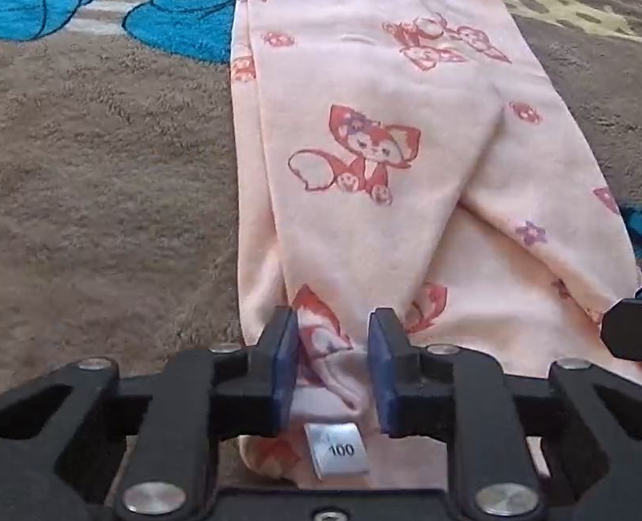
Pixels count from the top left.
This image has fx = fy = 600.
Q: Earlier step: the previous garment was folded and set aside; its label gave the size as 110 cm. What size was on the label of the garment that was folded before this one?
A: The previous garment's label gave its size as 110 cm.
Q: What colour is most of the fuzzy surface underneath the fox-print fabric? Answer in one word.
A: Brown
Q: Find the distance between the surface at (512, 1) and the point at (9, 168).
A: 13.6in
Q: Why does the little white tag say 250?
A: The tag actually says 100, not 250.
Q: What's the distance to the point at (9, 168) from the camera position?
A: 7.2in
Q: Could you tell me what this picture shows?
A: A black two-jawed gripper is at a pale pink cloth item printed with cartoon foxes, which lies on a fuzzy brown surface with some blue patterns.
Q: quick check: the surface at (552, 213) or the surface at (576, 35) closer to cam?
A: the surface at (552, 213)
